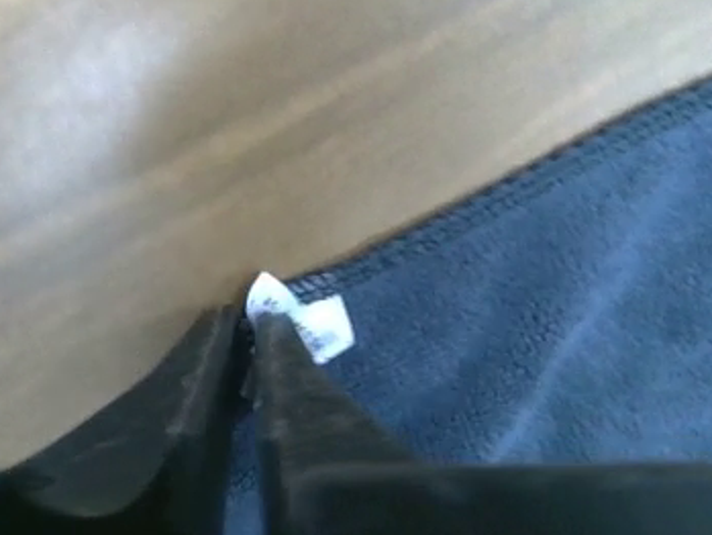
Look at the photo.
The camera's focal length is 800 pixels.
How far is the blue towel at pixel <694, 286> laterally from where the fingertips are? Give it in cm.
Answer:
right: 8.6 centimeters
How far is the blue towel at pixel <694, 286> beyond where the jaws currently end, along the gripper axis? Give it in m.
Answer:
0.007 meters
